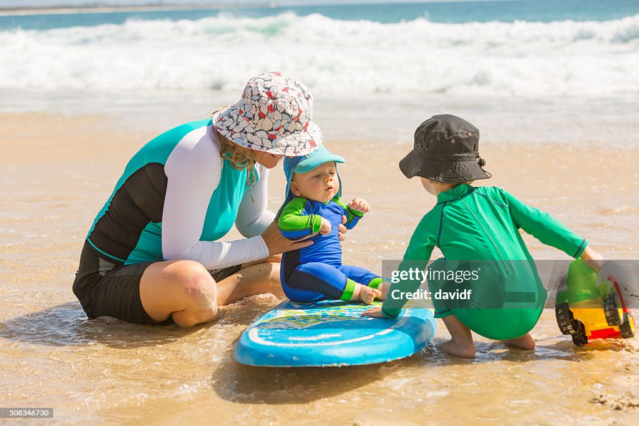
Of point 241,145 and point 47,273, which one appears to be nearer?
point 241,145

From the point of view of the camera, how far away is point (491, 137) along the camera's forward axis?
8.55 meters

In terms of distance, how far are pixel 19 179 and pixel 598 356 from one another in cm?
601

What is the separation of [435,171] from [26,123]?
30.0 ft

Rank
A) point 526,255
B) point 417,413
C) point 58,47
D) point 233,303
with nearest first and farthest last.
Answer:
point 417,413
point 526,255
point 233,303
point 58,47

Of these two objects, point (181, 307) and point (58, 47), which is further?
point (58, 47)

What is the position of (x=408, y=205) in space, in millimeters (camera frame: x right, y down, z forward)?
(730, -64, 5863)

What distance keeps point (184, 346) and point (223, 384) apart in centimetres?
47

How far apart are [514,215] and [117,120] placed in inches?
345

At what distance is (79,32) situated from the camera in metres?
33.2

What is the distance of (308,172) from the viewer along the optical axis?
3373mm

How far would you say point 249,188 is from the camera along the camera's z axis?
365cm

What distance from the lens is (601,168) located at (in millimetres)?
6805

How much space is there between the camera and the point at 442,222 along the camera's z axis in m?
2.89

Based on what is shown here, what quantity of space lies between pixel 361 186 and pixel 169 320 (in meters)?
3.39

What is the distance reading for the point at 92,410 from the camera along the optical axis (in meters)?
2.57

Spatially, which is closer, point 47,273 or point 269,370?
point 269,370

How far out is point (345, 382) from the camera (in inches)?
108

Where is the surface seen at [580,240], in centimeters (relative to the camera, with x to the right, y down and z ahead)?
(102, 11, 280)

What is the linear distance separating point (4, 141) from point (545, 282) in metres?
7.67

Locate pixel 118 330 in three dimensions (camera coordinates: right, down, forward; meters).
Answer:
(-0.97, 0.56, 3.43)

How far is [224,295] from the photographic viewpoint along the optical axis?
12.4ft

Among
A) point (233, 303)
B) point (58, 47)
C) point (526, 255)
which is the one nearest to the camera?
point (526, 255)
